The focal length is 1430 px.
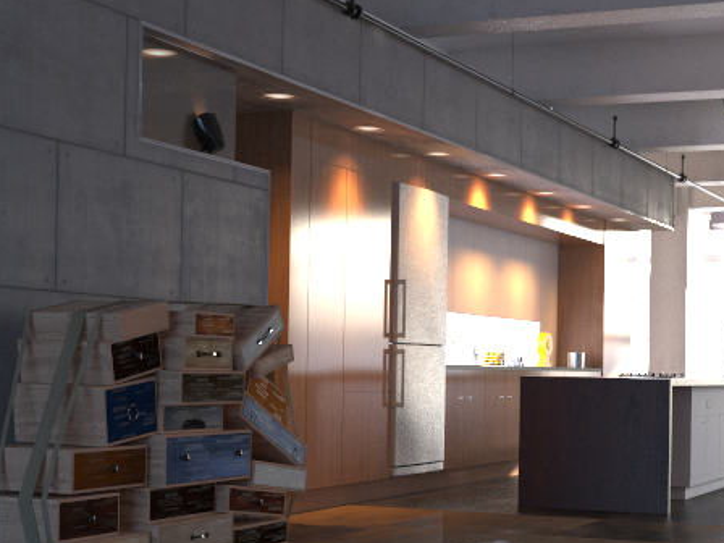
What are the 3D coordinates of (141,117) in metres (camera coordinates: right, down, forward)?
(-1.12, -0.79, 7.58)

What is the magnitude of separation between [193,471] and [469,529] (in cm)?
294

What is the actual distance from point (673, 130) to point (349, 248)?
621cm

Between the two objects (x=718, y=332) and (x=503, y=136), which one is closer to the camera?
(x=503, y=136)

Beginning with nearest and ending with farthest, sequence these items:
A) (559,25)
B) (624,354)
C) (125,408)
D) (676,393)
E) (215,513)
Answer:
(125,408) < (215,513) < (559,25) < (676,393) < (624,354)

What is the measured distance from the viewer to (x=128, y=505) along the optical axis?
6.24 meters

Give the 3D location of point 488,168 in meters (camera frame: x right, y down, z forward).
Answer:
(1.08, -0.87, 12.20)

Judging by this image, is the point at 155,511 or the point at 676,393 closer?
the point at 155,511

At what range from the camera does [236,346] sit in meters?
6.71

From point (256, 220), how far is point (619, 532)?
116 inches

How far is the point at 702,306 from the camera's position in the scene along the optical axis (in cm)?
2373

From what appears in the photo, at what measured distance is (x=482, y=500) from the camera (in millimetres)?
10891

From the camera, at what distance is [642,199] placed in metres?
15.6

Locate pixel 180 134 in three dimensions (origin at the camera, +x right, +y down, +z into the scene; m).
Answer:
(-0.97, -0.73, 7.89)

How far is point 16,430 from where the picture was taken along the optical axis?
618cm

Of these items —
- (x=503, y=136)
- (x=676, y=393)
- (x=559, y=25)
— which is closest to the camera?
(x=559, y=25)

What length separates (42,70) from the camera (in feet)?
22.1

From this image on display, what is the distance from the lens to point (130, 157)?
732 cm

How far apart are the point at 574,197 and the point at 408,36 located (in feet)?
14.8

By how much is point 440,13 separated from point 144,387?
498 cm

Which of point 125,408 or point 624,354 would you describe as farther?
point 624,354

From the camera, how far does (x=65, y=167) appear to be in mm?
6865

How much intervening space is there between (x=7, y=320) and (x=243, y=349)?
3.42 feet
